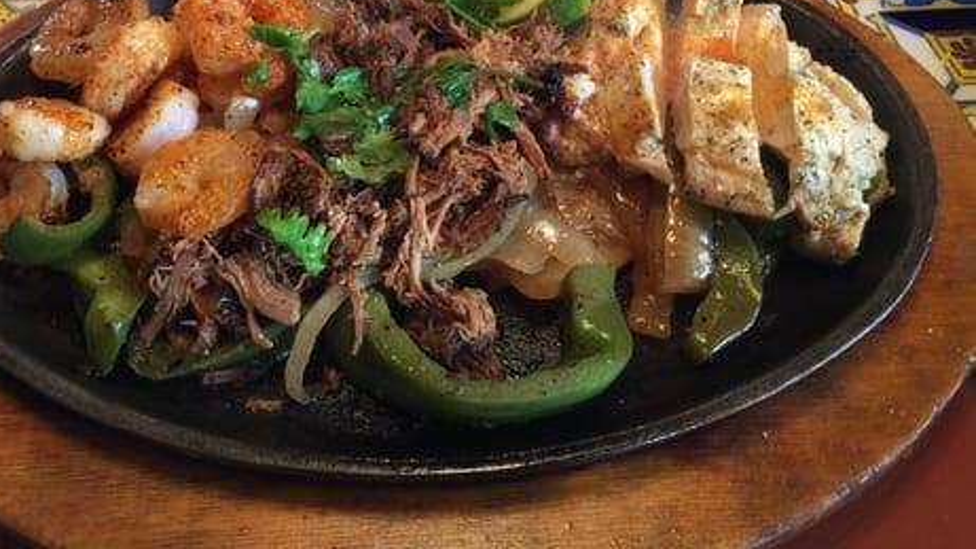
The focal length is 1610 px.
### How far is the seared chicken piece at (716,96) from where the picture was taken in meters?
0.481 meters

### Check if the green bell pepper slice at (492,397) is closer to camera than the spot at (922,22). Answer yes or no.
Yes

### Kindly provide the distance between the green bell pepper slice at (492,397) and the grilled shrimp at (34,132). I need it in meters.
0.158 meters

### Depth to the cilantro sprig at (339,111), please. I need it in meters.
0.485 meters

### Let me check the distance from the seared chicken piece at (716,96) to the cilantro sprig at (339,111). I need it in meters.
0.113 meters

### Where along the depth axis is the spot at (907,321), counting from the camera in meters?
0.471 meters

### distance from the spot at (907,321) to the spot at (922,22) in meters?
0.189 meters

